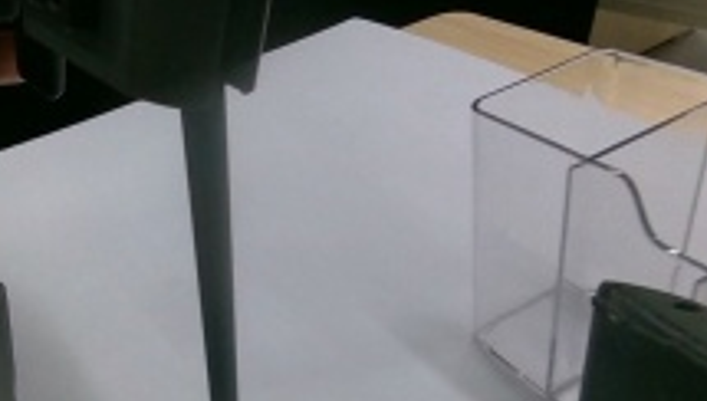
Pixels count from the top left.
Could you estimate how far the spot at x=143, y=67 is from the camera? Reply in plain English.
The camera sees the spot at x=143, y=67 at a depth of 3.9 inches.

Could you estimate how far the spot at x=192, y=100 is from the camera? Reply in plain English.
The camera sees the spot at x=192, y=100 at a depth of 4.0 inches.

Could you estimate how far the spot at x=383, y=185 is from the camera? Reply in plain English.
The camera sees the spot at x=383, y=185 at a depth of 15.5 inches.

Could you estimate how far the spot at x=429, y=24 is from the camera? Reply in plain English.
The camera sees the spot at x=429, y=24 at a depth of 25.3 inches.

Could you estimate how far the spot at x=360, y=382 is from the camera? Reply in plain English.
The camera sees the spot at x=360, y=382 at a depth of 10.7 inches.

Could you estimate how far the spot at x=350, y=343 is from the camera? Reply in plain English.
The camera sees the spot at x=350, y=343 at a depth of 11.5 inches.

